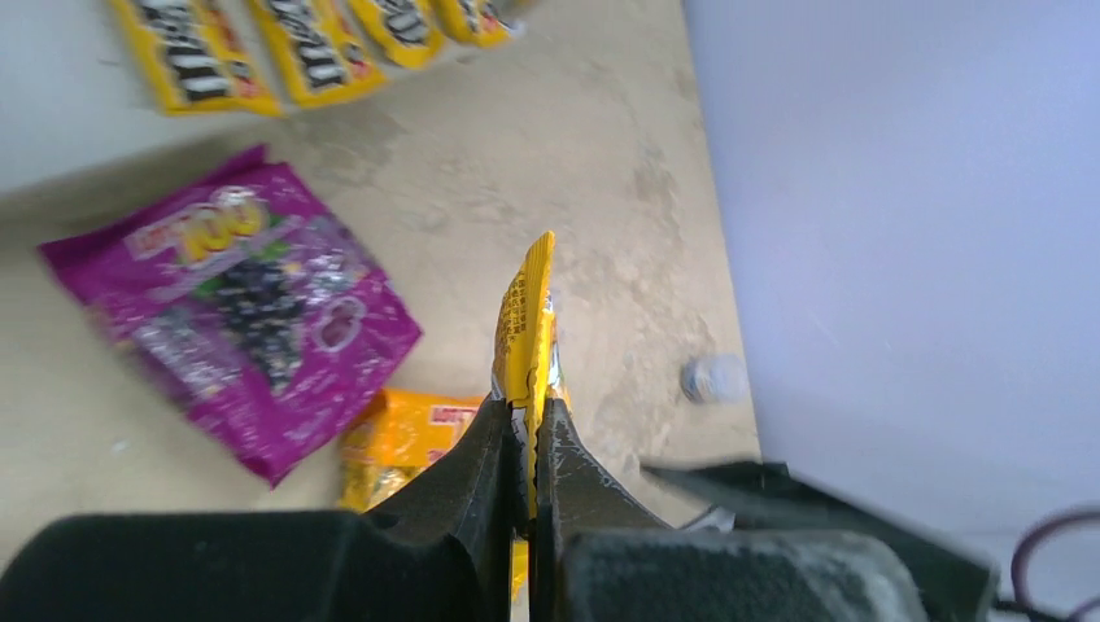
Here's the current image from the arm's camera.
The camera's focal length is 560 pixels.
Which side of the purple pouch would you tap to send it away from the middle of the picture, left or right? right
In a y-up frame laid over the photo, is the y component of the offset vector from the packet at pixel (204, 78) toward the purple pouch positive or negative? negative
